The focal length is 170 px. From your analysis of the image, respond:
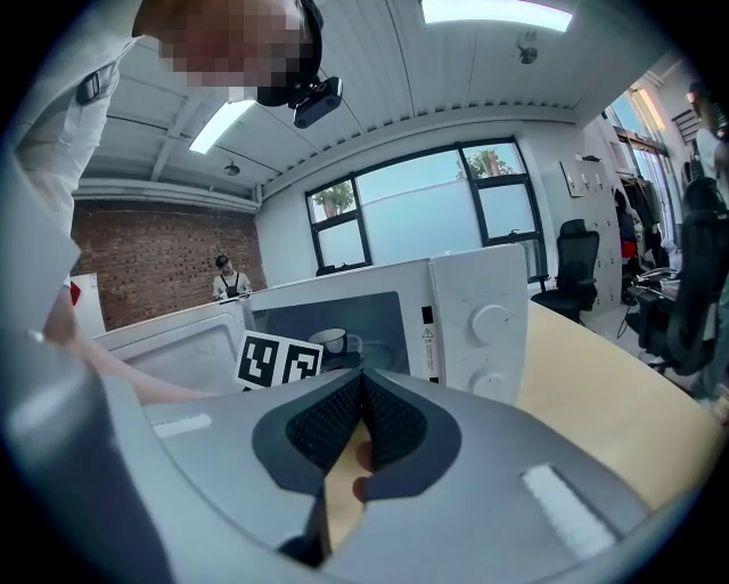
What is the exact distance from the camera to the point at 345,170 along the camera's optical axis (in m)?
2.427

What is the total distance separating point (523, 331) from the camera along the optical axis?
0.142m

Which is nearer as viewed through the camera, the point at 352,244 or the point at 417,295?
the point at 417,295

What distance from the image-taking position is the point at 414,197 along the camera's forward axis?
2.287 meters

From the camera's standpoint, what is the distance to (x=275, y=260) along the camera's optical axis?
3.039 m

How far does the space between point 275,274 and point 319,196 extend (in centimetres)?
166.9

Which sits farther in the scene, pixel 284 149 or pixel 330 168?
pixel 330 168

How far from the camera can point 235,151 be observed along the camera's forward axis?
62.20 inches

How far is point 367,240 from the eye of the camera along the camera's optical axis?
262.4 centimetres

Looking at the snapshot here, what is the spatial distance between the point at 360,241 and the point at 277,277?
69.01 inches

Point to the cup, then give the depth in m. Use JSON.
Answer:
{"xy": [332, 339], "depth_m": 0.305}

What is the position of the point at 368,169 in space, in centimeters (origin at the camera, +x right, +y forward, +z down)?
(4.7, 239.3, -187.6)

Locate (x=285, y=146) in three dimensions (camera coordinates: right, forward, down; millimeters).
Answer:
(-1119, 1867, -1981)

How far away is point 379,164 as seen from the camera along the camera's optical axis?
91.40 inches

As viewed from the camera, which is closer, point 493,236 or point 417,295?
point 417,295

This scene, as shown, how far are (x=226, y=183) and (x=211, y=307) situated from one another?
10.910 ft

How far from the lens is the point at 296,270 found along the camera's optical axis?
296.2 centimetres

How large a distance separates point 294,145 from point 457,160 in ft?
7.641
